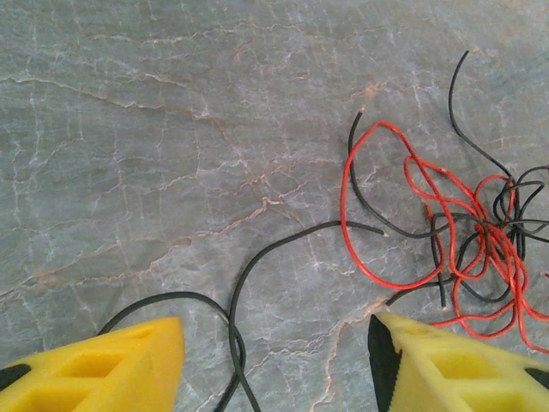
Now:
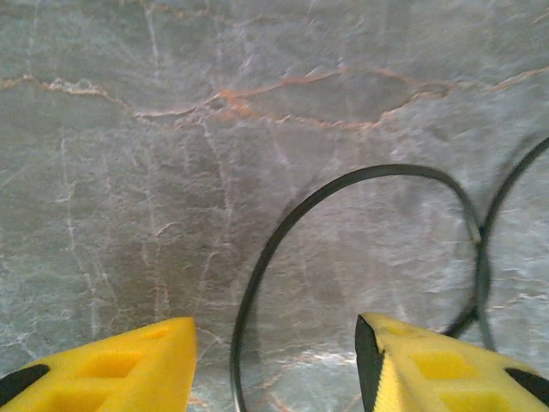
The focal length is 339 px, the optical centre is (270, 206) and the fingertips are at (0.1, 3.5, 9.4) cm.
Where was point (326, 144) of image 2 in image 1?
[115, 290]
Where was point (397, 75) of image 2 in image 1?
[156, 238]
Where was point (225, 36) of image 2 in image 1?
[34, 239]
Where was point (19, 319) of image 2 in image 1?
out of view
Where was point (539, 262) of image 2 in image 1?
[277, 328]
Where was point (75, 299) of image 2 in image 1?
out of view
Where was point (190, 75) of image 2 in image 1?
[9, 269]
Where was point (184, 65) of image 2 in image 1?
[4, 263]
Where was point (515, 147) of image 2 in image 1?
[241, 263]
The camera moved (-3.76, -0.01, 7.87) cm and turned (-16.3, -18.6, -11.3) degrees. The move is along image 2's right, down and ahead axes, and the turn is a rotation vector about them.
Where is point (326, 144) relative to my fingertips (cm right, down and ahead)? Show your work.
In image 1: (115, 290)
Lens distortion: small
Corrected for the turn = (115, 290) rotated by (16.3, 18.6, 11.3) degrees = (233, 170)
Parallax in x = 233 - 326 = -93 px
Pixels from centre = 233 - 270 = -37 px
Depth = (focal length * move right - pixels from centre * move ahead) / parallax = (339 * (-3.76) - (-37) * 7.87) / (-93) = (-1274.64 - (-291.19)) / (-93) = -983.45 / (-93) = 10.6 cm
Right of the camera = (x - centre x) * depth / focal length = (326 - 270) * 10.6 / 339 = 1.8 cm
Down from the camera = (y - centre y) * depth / focal length = (144 - 206) * 10.6 / 339 = -1.9 cm
Offset = (right, down, depth) - fingertips = (1.8, -1.9, 10.6) - (0.1, 3.5, 9.4) = (1.7, -5.4, 1.2) cm
Would closing now pinch that exact spot? no
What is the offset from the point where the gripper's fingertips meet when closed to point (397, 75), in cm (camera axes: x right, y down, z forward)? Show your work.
In image 1: (156, 238)
Lens distortion: small
Corrected for the turn = (156, 238) rotated by (16.3, 18.6, 11.3) degrees = (275, 130)
Parallax in x = 275 - 397 = -122 px
Pixels from centre = 275 - 270 = 5 px
Depth = (focal length * move right - pixels from centre * move ahead) / parallax = (339 * (-3.76) - 5 * 7.87) / (-122) = (-1274.64 - 39.35) / (-122) = -1313.99 / (-122) = 10.8 cm
Right of the camera = (x - centre x) * depth / focal length = (397 - 270) * 10.8 / 339 = 4.0 cm
Down from the camera = (y - centre y) * depth / focal length = (75 - 206) * 10.8 / 339 = -4.2 cm
Offset = (right, down, depth) - fingertips = (4.0, -4.2, 10.8) - (0.1, 3.5, 9.4) = (3.9, -7.7, 1.4) cm
Would closing now pinch that exact spot? no
